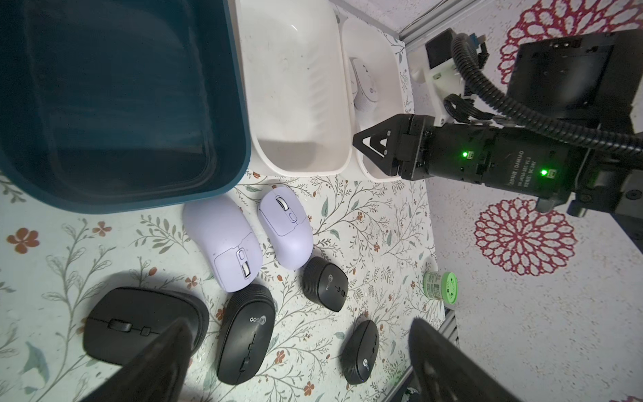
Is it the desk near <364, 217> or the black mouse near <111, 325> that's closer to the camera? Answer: black mouse
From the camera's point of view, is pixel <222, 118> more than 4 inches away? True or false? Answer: true
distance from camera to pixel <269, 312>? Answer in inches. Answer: 10.4
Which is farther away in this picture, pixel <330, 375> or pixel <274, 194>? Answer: pixel <330, 375>
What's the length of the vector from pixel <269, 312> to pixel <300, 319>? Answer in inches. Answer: 3.2
